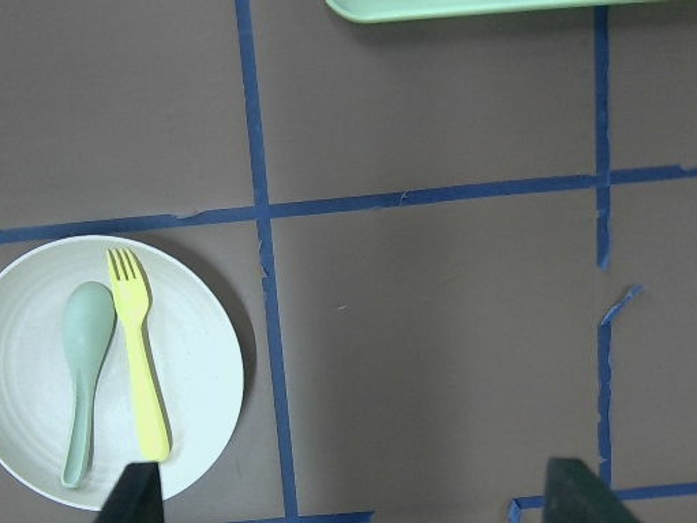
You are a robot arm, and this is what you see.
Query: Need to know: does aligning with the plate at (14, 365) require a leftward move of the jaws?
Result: yes
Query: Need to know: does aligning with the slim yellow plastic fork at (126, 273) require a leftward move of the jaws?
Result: yes
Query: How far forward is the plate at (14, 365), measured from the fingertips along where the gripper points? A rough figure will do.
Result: around 29 centimeters
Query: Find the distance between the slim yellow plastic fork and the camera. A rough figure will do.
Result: around 45 centimeters
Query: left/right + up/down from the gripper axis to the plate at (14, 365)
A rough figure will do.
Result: 23 centimeters left / 5 centimeters down
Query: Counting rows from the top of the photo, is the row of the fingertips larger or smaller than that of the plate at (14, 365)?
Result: larger
